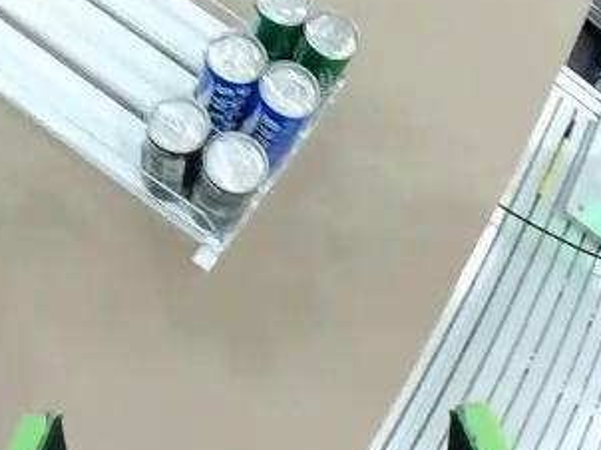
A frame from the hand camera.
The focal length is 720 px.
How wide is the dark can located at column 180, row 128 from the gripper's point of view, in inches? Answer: 1.9 inches
